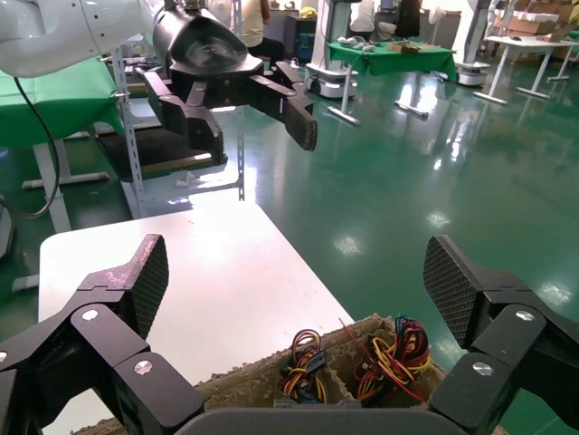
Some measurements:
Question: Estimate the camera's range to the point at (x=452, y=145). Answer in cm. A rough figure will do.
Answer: The camera is 333 cm from the point at (x=452, y=145).

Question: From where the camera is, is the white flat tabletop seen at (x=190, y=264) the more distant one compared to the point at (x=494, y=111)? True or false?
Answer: false

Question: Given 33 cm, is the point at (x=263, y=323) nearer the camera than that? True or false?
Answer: false

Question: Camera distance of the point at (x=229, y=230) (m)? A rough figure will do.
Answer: I'd estimate 1.02 m.

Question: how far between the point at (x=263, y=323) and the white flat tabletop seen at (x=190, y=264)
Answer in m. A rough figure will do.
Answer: My estimate is 0.25 m.

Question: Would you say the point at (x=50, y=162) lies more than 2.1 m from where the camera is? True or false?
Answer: false

